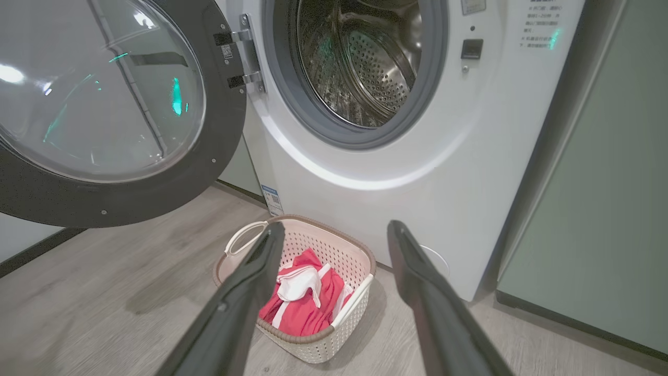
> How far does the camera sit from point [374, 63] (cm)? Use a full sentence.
Point [374, 63] sits 76.3 cm from the camera.
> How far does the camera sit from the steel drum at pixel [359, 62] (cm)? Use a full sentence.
The steel drum at pixel [359, 62] sits 78.1 cm from the camera.
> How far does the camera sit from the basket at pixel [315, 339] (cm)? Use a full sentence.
The basket at pixel [315, 339] sits 38.5 cm from the camera.
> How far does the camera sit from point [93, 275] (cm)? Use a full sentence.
Point [93, 275] sits 75.4 cm from the camera.
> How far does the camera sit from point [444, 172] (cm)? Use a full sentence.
Point [444, 172] sits 40.6 cm from the camera.
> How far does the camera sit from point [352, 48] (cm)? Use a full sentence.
Point [352, 48] sits 76.8 cm from the camera.
